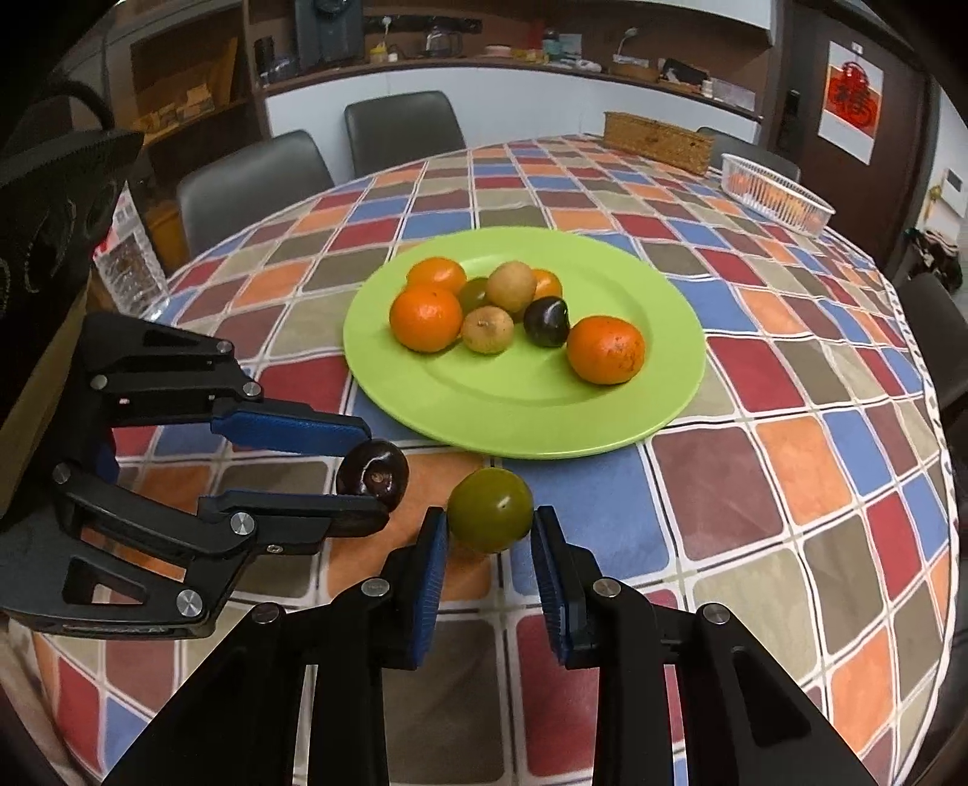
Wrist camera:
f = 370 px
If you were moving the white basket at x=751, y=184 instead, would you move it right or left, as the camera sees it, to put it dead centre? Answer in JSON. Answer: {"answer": "left"}
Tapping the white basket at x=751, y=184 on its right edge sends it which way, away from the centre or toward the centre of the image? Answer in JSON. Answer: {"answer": "toward the centre"}
